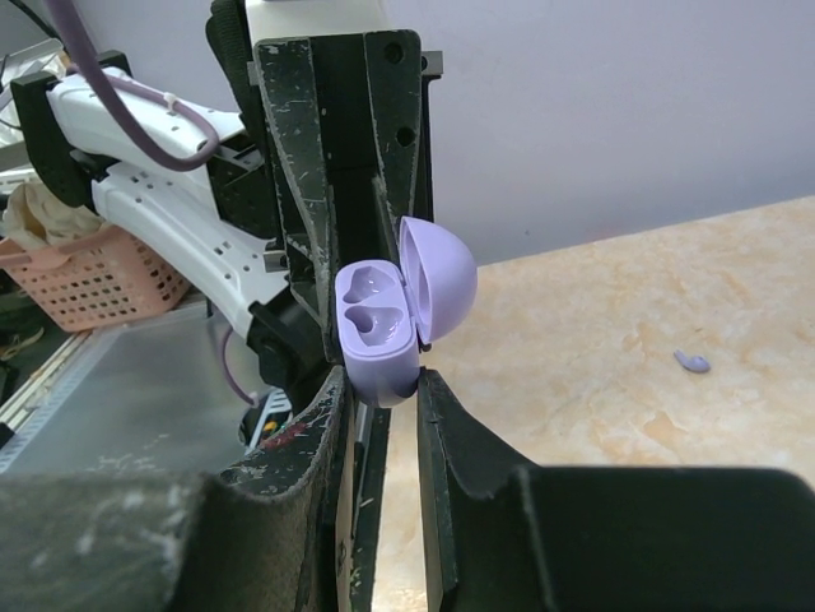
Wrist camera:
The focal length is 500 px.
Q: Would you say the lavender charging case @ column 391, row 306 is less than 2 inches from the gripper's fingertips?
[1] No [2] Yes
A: 2
